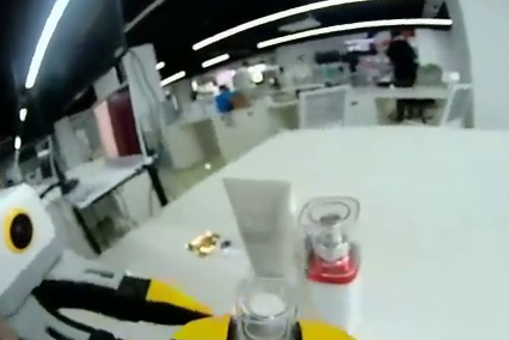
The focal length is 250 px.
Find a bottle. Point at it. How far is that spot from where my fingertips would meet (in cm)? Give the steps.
Where the fingertips would meet: pixel (288, 305), depth ≈ 12.8 cm
Bottle: pixel (327, 219), depth ≈ 16.0 cm
Ahead = object depth − fingertip depth = 16.0 − 12.8 = 3.2 cm
Right of the fingertips ≈ 2.8 cm
Down from the fingertips ≈ -4.4 cm
Total distance = √(ahead² + right² + down²) = √(3.2² + 2.8² + (-4.4)²) = 6.1 cm
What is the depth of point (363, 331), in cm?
23.9
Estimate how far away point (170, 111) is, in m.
3.938
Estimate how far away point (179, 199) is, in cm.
71.5
